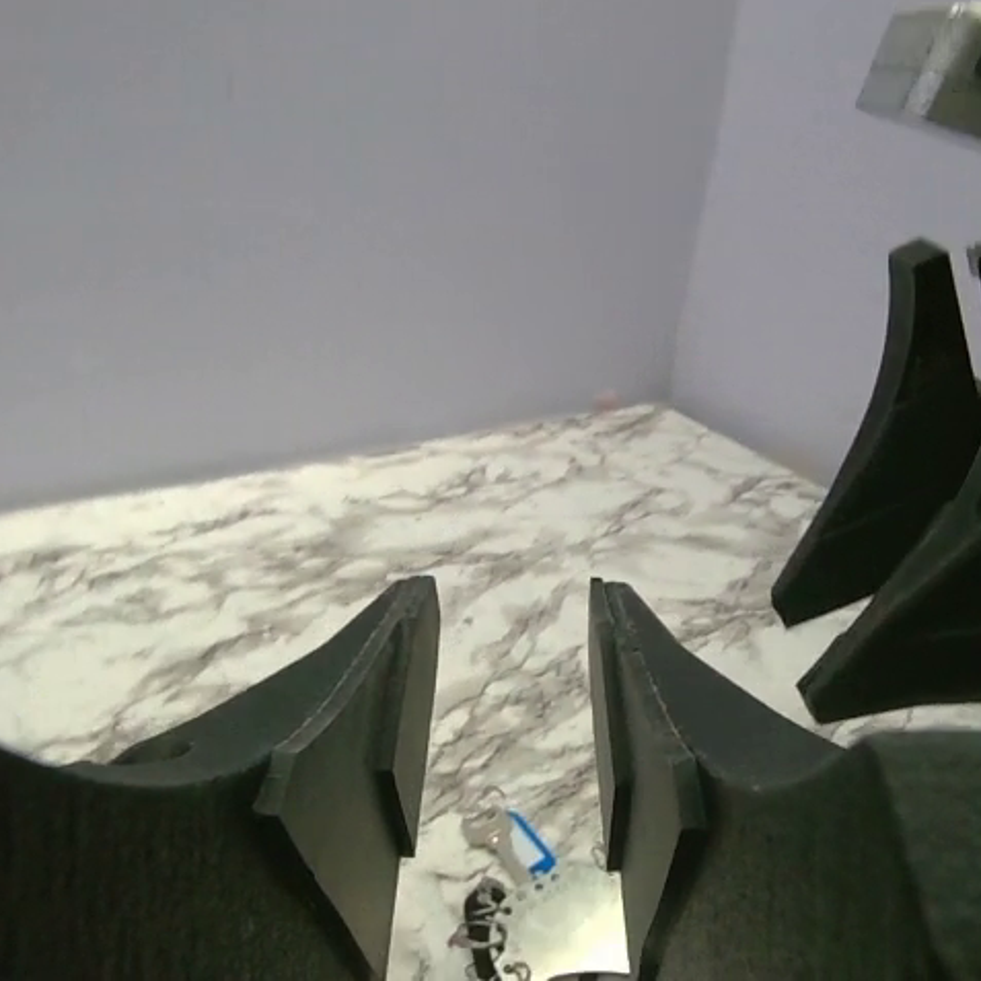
Question for the scene: gripper goes 0.022 meters ahead in its facing direction — is the silvery holed metal plate at pixel (564, 920) still beyond it?

no

Quick one: is the silvery holed metal plate at pixel (564, 920) leftward of the tool tip?

no

